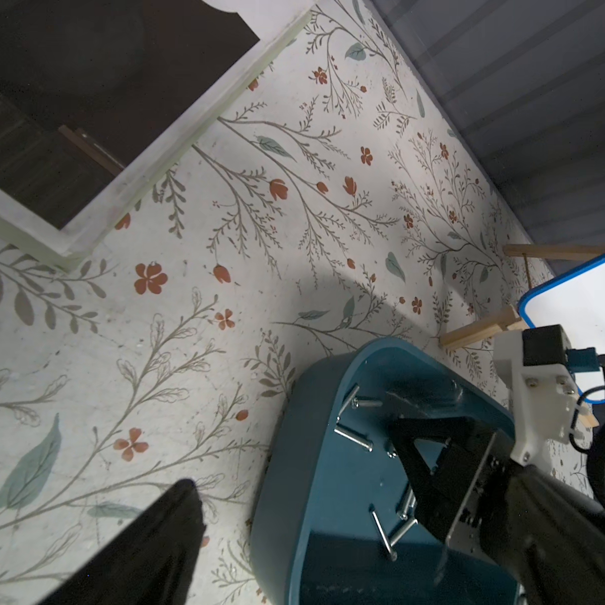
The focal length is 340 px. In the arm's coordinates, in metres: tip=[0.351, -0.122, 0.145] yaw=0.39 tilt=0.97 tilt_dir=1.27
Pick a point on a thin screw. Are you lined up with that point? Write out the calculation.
Thin screw: at (387, 545)
Where the gripper would land if it went straight down: (194, 442)
Gap right in the picture ≈ 0.147 m
Gap up in the picture ≈ -0.084 m
Picture right, in the arm's axes = (cos(yaw), sin(yaw)) = (cos(0.39), sin(0.39)) = (0.925, 0.380)
Picture up, in the arm's axes = (-sin(yaw), cos(yaw)) = (-0.380, 0.925)
Move = gap right × picture right + gap up × picture up = 0.147 × (0.925, 0.380) + (-0.084) × (-0.380, 0.925) = (0.168, -0.022) m
Target = tip + move = (0.351, -0.122) + (0.168, -0.022) = (0.519, -0.144) m
Length of the move = √(0.168² + (-0.022)²) = 0.169 m
Lined up (within 0.02 m)? 0.169 ≥ 0.02, so no
